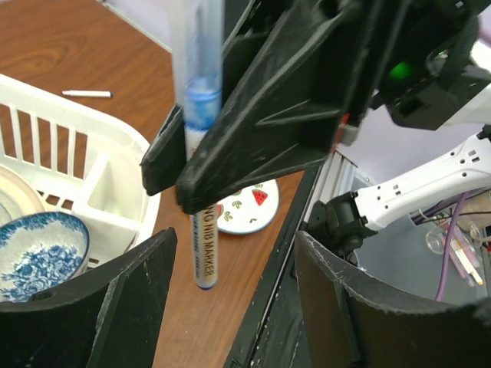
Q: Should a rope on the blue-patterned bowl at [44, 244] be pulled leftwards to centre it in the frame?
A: no
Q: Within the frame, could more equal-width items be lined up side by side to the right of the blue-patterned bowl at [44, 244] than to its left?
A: yes
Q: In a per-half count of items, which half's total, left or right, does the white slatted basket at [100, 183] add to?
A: left
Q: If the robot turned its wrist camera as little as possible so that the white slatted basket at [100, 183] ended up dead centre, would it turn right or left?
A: left
